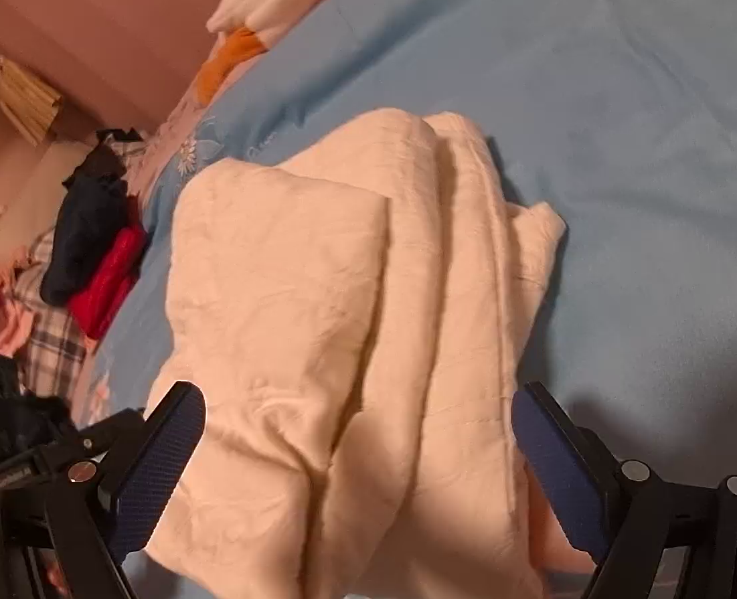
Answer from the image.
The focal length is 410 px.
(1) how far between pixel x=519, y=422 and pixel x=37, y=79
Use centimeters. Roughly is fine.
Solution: 191 cm
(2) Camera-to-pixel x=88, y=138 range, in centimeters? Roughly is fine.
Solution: 145 cm
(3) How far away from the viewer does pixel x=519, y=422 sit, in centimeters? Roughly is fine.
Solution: 11 cm
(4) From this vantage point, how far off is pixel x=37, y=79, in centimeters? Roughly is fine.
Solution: 108 cm
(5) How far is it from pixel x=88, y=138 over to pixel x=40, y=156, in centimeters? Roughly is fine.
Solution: 24 cm
